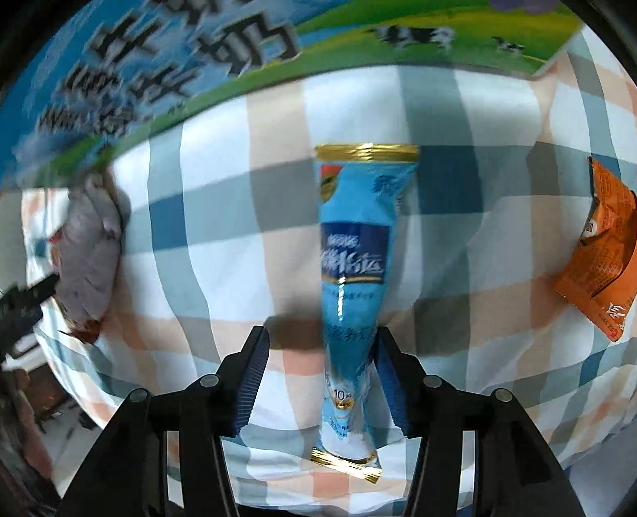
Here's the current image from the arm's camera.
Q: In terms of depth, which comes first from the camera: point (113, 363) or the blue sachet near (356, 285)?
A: the blue sachet near (356, 285)
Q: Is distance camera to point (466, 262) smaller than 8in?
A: yes
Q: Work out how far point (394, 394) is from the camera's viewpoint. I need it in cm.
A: 7cm
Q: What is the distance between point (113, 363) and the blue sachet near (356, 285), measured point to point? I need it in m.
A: 0.24m
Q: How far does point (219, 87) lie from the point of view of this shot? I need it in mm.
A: 104mm
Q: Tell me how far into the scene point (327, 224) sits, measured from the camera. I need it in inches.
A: 3in
